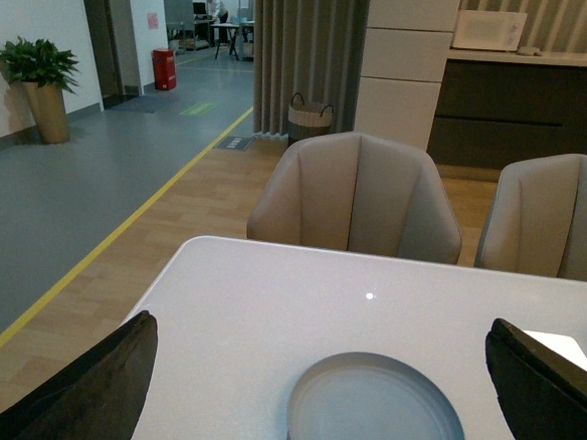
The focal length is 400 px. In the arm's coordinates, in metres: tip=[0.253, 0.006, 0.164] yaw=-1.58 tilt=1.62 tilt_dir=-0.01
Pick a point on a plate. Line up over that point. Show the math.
Plate: at (376, 420)
Going straight down, the gripper lands: below the picture
Offset right in the picture ≈ 0.114 m
Offset up in the picture ≈ 0.247 m
Picture right, in the arm's axes = (cos(yaw), sin(yaw)) = (cos(-1.58), sin(-1.58)) = (-0.009, -1.000)
Picture up, in the arm's axes = (-sin(yaw), cos(yaw)) = (1.000, -0.009)
Move = offset right × picture right + offset up × picture up = 0.114 × (-0.009, -1.000) + 0.247 × (1.000, -0.009) = (0.246, -0.116) m
New position = tip + move = (0.253, 0.006) + (0.246, -0.116) = (0.499, -0.110) m
Length of the move = √(0.246² + (-0.116)²) = 0.272 m
Already lined up (within 0.02 m)? 0.272 ≥ 0.02, so no
